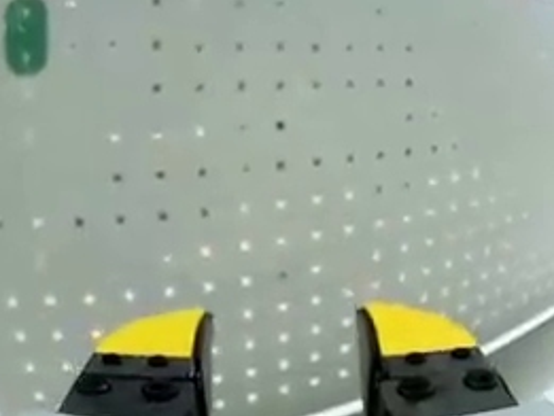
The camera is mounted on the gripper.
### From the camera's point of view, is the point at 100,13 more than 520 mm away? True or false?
false

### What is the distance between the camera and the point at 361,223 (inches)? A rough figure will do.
The point at 361,223 sits about 13 in away.

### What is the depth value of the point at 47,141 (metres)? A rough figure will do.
Roughly 0.23 m from the viewpoint.

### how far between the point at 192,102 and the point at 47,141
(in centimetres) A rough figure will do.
I get 9 cm.

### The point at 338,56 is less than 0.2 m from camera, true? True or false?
false

